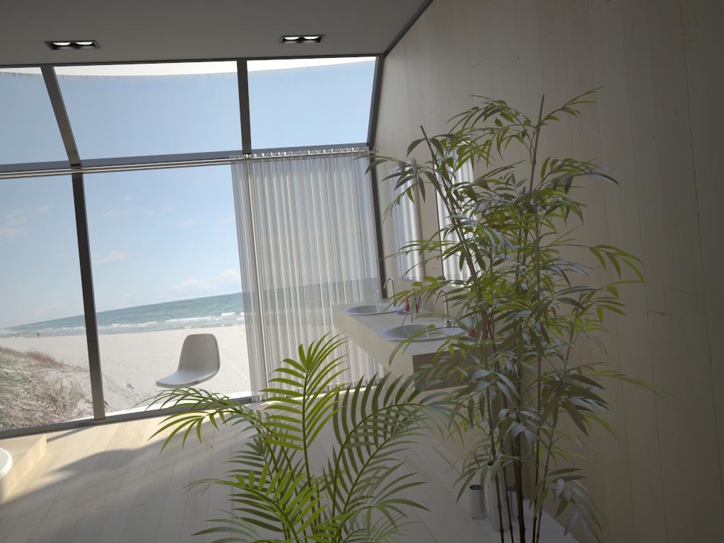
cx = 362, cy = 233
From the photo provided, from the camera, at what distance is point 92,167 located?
510cm

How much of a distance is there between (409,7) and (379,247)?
226 cm

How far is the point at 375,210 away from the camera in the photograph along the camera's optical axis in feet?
18.3

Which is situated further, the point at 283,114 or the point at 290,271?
the point at 283,114

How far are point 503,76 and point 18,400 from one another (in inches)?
555

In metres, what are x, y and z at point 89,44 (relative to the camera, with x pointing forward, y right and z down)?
(4.17, -1.81, -1.26)

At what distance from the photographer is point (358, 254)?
215 inches

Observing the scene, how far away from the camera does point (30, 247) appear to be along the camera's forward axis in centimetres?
1387

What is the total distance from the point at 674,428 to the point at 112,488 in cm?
311

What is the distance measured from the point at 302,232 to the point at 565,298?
3975 mm

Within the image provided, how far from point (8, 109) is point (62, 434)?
36.9ft

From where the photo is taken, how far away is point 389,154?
16.7 feet

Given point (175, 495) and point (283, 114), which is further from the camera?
point (283, 114)

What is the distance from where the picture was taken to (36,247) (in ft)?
45.7

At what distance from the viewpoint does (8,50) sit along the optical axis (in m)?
4.08

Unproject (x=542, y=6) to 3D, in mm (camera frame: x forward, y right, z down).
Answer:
(2535, 732, -923)

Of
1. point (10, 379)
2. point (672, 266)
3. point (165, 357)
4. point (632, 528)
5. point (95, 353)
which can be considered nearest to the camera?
point (672, 266)

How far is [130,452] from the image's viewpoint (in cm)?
430

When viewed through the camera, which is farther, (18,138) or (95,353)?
(18,138)

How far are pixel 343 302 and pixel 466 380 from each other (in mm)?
3846

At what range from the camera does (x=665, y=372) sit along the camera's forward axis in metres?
2.00

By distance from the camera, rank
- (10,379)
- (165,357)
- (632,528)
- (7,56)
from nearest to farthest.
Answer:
(632,528), (7,56), (10,379), (165,357)

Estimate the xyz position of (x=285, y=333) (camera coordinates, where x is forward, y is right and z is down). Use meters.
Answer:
(5.28, -0.64, 0.84)
